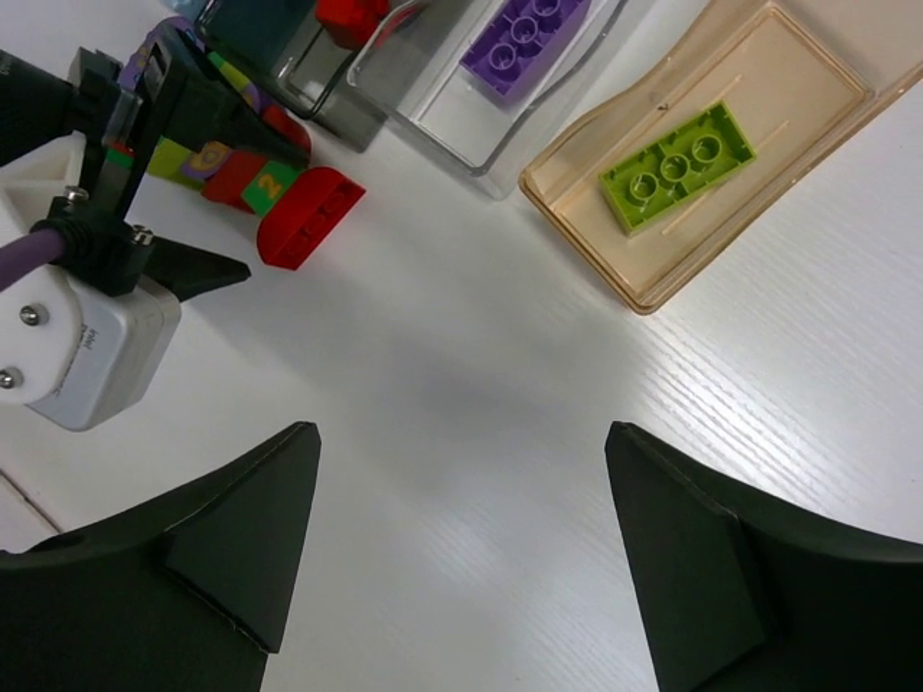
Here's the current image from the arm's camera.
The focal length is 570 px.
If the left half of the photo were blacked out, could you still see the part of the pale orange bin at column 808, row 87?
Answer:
yes
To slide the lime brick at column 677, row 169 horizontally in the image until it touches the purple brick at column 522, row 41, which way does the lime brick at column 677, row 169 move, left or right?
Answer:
left
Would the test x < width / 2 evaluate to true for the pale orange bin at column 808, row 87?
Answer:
no
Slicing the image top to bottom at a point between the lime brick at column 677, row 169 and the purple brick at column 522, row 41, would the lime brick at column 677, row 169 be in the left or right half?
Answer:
right
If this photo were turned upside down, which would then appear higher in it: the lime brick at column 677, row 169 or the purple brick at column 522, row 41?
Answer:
the lime brick
